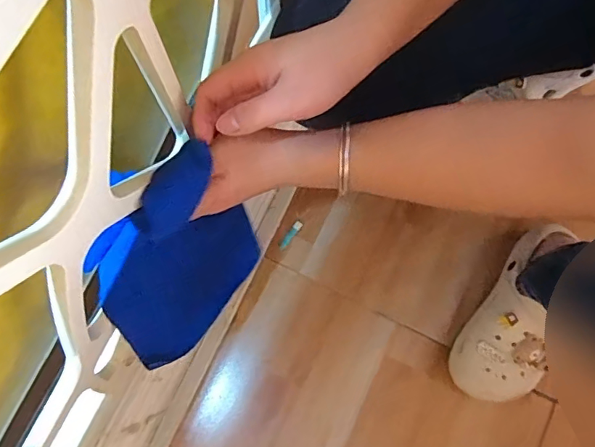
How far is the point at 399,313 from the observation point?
626mm

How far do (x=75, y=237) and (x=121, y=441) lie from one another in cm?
37.3

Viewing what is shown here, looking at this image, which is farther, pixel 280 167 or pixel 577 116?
pixel 280 167

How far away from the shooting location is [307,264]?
0.64m

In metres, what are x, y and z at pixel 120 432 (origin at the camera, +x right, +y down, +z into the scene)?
(-0.213, 0.253, 0.561)

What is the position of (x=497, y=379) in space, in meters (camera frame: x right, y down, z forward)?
(0.237, 0.185, 0.561)

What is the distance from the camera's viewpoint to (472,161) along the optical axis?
329 millimetres

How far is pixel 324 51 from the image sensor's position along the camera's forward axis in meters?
0.32

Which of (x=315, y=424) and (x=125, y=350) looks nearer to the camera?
(x=125, y=350)

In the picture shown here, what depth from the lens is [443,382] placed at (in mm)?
628

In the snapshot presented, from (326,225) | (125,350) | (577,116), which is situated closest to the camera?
(577,116)

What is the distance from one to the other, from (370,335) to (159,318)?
29.5 cm

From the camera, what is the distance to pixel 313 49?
12.60 inches

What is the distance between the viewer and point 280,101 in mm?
323

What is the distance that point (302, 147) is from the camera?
38.2 cm

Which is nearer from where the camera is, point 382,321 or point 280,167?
point 280,167

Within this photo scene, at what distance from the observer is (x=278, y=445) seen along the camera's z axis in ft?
1.93

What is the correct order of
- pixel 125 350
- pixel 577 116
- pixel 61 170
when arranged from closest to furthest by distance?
pixel 577 116, pixel 61 170, pixel 125 350

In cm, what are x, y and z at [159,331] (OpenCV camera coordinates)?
(-13.0, 10.1, 43.9)

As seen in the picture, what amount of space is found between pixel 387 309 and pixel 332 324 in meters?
0.08

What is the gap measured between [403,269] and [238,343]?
243 millimetres

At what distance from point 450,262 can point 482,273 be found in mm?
50

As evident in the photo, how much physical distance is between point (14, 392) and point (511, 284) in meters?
0.56
